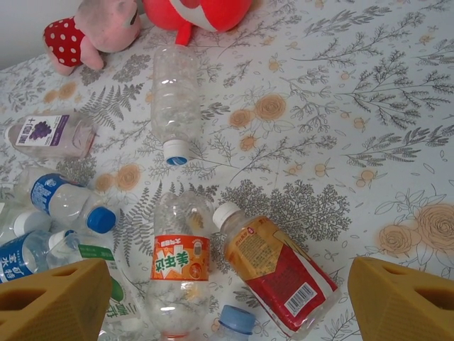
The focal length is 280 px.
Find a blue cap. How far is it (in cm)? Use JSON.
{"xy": [235, 319], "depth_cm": 24.4}
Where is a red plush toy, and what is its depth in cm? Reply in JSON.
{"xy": [216, 15], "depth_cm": 38.0}
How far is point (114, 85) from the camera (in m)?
0.473
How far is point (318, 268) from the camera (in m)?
0.228
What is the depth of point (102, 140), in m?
0.434
